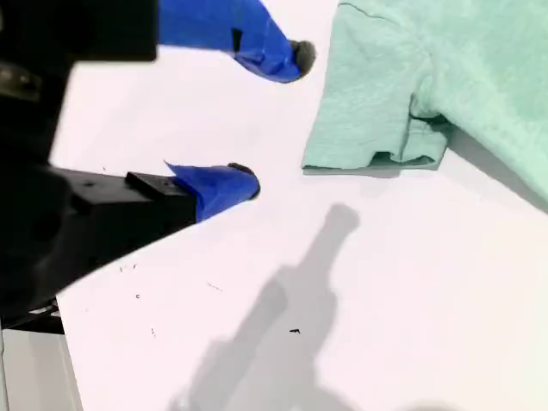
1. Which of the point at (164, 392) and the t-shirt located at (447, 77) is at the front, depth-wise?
The t-shirt located at (447, 77).
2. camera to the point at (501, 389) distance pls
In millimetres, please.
111 mm.
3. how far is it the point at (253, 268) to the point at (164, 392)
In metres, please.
0.082 m.
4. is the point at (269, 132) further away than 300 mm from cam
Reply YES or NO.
NO.
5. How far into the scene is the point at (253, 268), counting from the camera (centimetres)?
19.0 cm.
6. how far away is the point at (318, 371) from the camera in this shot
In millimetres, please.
150 mm.
